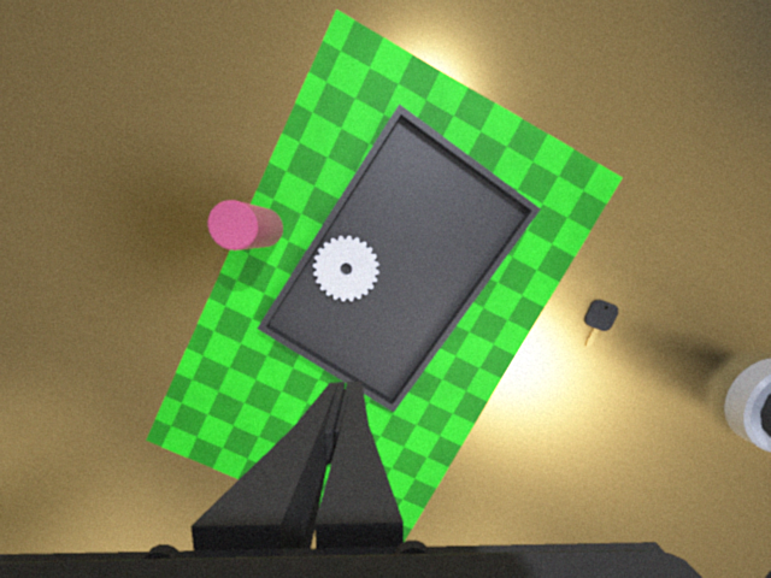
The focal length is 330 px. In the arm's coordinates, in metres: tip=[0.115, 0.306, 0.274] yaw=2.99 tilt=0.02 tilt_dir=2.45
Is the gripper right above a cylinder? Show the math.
Cylinder: pixel (243, 225)
Where the gripper would land: (364, 299)
Gap right in the image ≈ -0.079 m
Gap up in the image ≈ 0.063 m
Image right, in the arm's axes = (cos(yaw), sin(yaw)) = (cos(2.99), sin(2.99)) = (-0.989, 0.151)
Image up, in the arm's axes = (-sin(yaw), cos(yaw)) = (-0.151, -0.989)
Move = gap right × image right + gap up × image up = -0.079 × (-0.989, 0.151) + 0.063 × (-0.151, -0.989) = (0.069, -0.074) m
New position = tip + move = (0.115, 0.306) + (0.069, -0.074) = (0.184, 0.232) m
Length of the move = √(0.069² + (-0.074)²) = 0.101 m
Lined up (within 0.02 m)? 0.101 ≥ 0.02, so no
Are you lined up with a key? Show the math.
Key: pixel (599, 318)
Where the gripper would land: (364, 299)
Gap right in the image ≈ 0.217 m
Gap up in the image ≈ -0.021 m
Image right, in the arm's axes = (cos(yaw), sin(yaw)) = (cos(2.99), sin(2.99)) = (-0.989, 0.151)
Image up, in the arm's axes = (-sin(yaw), cos(yaw)) = (-0.151, -0.989)
Move = gap right × image right + gap up × image up = 0.217 × (-0.989, 0.151) + (-0.021) × (-0.151, -0.989) = (-0.211, 0.054) m
New position = tip + move = (0.115, 0.306) + (-0.211, 0.054) = (-0.096, 0.360) m
Length of the move = √((-0.211)² + 0.054²) = 0.218 m
Lined up (within 0.02 m)? 0.218 ≥ 0.02, so no
